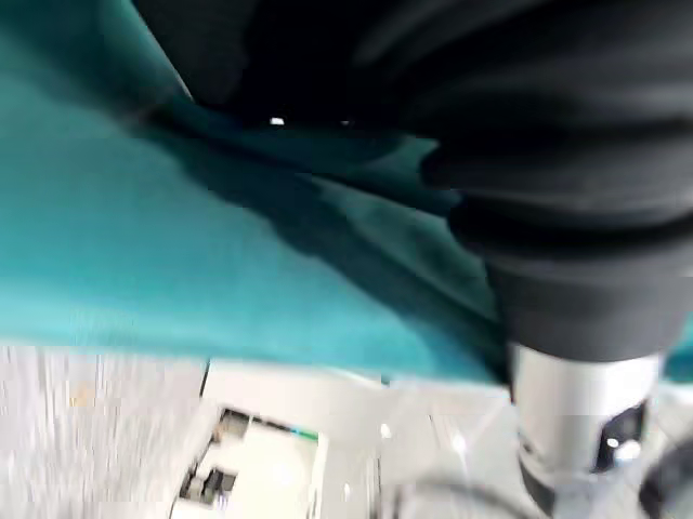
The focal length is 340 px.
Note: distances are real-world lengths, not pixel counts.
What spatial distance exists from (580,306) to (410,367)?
0.04 meters

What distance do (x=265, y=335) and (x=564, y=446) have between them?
0.08 metres

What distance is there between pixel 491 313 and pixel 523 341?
0.03 m

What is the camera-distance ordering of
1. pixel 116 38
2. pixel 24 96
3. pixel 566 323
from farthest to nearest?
1. pixel 116 38
2. pixel 24 96
3. pixel 566 323

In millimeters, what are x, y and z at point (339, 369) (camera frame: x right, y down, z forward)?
(-4, 23, 85)

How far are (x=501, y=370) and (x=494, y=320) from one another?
0.01m

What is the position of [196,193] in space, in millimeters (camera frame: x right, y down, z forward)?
(-47, -26, 100)

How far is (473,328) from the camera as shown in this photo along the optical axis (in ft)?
0.32

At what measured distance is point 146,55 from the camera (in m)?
0.11

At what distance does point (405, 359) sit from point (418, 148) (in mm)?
60

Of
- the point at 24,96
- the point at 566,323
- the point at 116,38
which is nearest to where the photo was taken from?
the point at 566,323

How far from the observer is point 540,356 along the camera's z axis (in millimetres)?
74

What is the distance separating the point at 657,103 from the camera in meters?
0.04

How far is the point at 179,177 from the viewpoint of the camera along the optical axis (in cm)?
10.0

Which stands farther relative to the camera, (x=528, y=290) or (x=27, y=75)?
(x=27, y=75)

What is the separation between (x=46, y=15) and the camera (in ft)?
0.32

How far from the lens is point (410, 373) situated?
0.09 meters

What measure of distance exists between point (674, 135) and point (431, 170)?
37 mm

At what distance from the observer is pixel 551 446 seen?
0.295ft

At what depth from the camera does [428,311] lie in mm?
101

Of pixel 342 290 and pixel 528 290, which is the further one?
pixel 342 290

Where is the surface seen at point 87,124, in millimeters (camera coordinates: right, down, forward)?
(-74, -43, 94)

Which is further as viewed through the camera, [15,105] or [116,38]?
[116,38]
